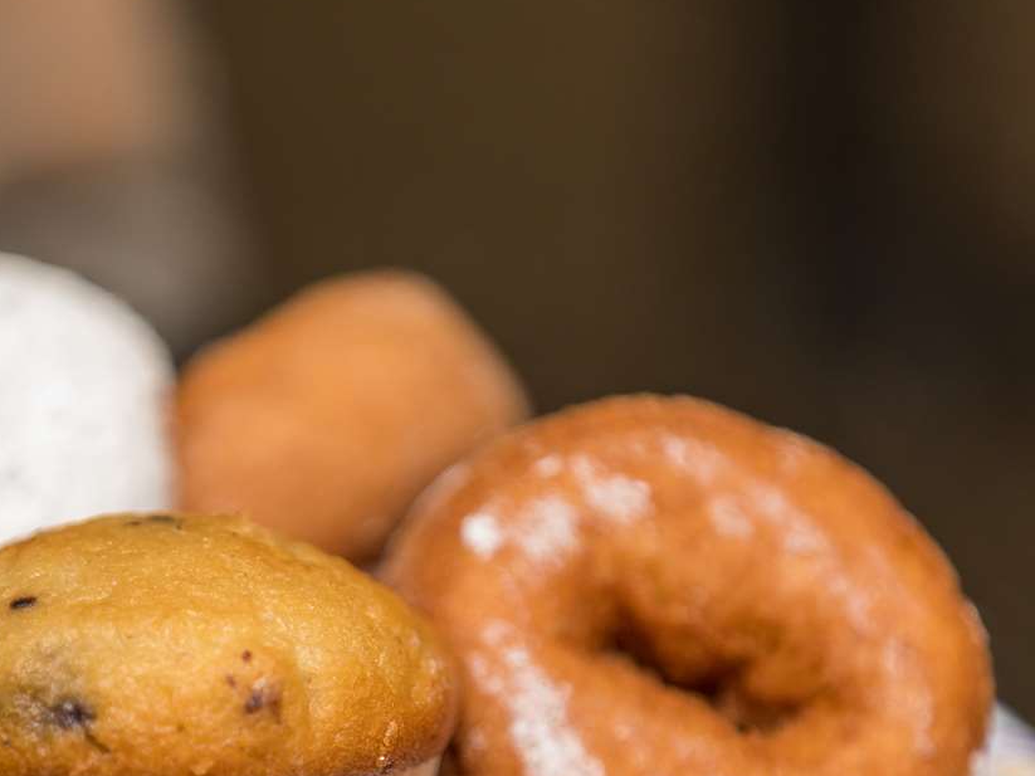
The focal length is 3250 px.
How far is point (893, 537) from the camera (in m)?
0.426
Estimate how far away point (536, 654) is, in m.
0.411
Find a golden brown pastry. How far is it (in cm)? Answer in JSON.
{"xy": [692, 687], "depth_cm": 43.0}
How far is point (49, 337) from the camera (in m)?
0.442
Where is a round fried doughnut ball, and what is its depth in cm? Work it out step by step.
Position in the image: (338, 408)
Endpoints: (180, 476), (497, 351)
Apparent size = √((497 − 180)² + (476 − 351)²) = 341 px
Physical size ≈ 4.8 cm
Distance from the camera = focal length × physical size / apparent size = 3250 × 4.8 / 341 = 45.7 cm
